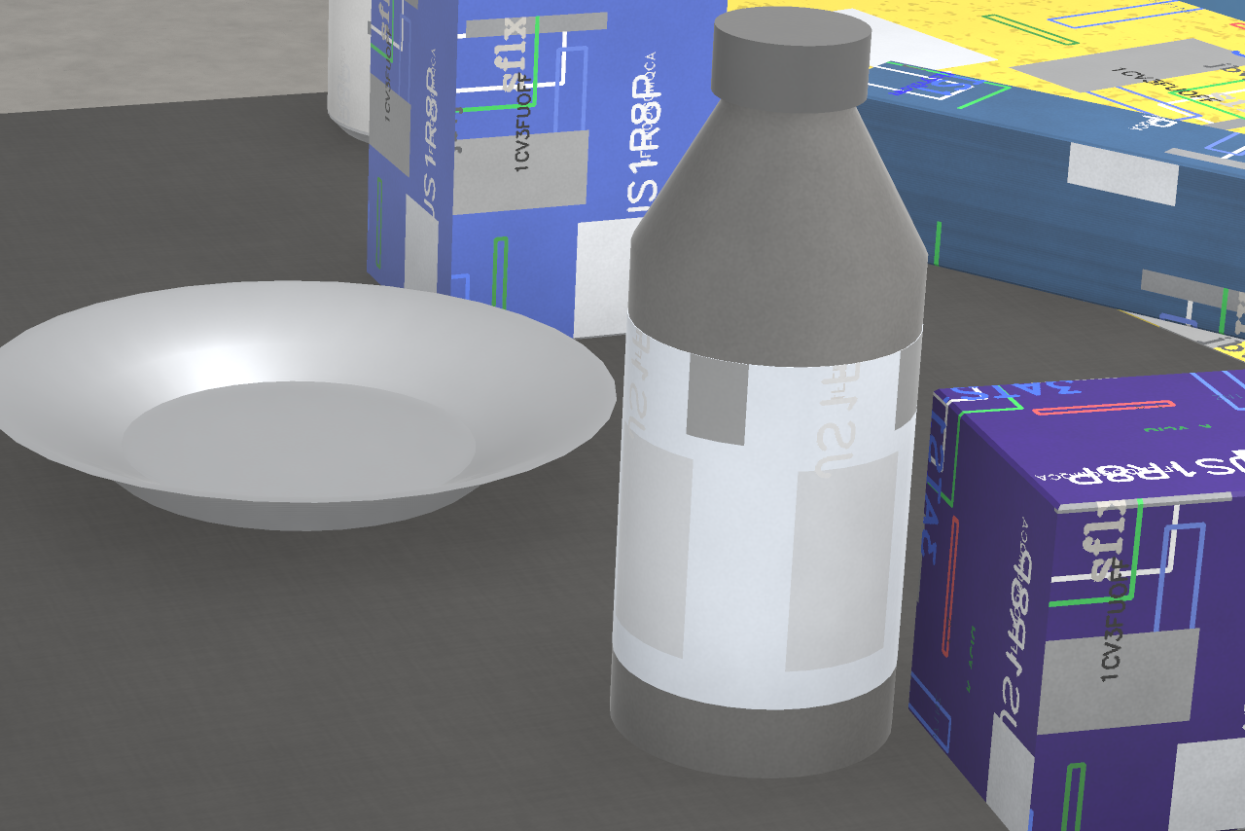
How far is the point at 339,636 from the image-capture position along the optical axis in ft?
2.42

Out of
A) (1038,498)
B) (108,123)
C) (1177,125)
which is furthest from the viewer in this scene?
(108,123)

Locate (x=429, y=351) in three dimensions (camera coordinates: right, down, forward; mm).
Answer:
(-49, -16, 875)

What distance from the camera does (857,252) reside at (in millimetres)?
654

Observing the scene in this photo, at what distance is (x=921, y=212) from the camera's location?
0.99 metres

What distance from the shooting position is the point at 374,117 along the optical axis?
0.94 m

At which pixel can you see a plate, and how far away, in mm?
[300, 399], 860 mm

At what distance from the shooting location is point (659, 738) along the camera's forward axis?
690mm

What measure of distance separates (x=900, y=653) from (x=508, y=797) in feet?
0.36

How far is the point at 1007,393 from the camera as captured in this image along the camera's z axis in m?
0.69

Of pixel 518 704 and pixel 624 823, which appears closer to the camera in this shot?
pixel 624 823

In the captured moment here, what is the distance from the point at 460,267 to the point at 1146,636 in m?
0.30

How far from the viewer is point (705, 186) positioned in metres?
0.66

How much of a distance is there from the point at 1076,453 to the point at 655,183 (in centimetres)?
27.5

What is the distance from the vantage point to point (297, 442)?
83.3 cm

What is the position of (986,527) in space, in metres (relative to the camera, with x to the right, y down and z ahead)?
(0.070, 0.022, 0.669)

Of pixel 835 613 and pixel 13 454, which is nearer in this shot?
pixel 835 613

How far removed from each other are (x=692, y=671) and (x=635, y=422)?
0.05 m
